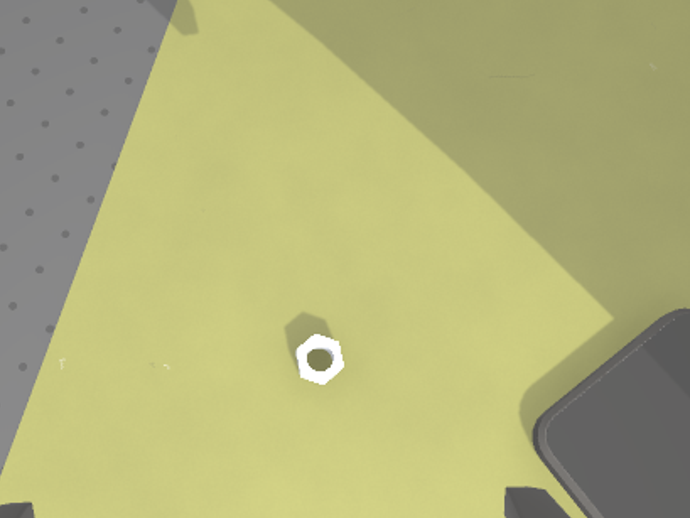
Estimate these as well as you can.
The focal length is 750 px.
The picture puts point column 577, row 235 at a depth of 249 millimetres.
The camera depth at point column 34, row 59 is 249 millimetres.
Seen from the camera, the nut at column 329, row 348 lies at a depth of 224 millimetres.
